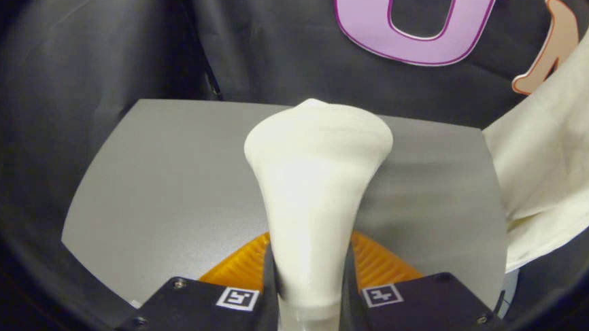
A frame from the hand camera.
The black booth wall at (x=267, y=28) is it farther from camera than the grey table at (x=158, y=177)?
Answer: Yep
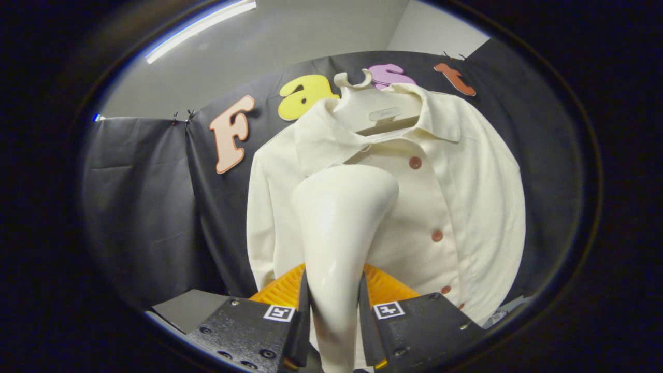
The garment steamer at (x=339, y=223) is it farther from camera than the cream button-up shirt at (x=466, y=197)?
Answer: Nope
